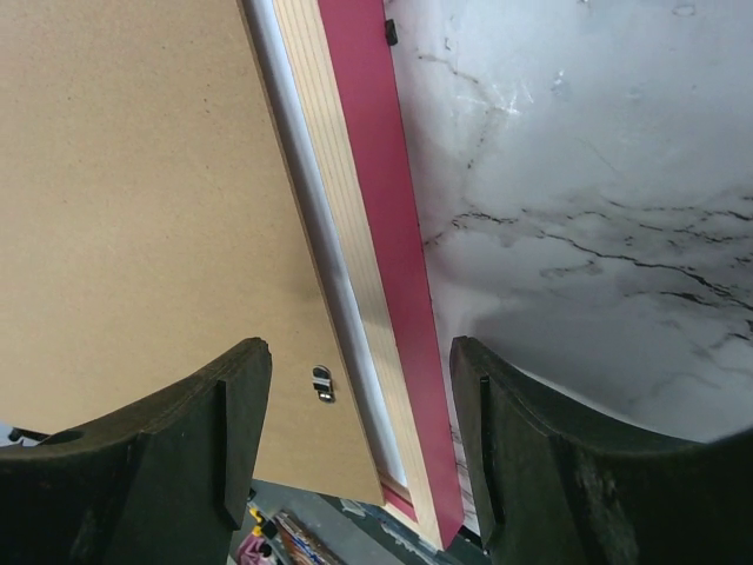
- which direction does the brown board at (108, 293) need to be dragged to reach the pink bar at (354, 24), right or left?
- Right
- From the camera's viewpoint, does the pink bar at (354, 24) sit closer or farther than the brown board at (108, 293)?
- Closer
- Is the pink bar at (354, 24) down or up from the brown board at (108, 293), going by the image?
- Up
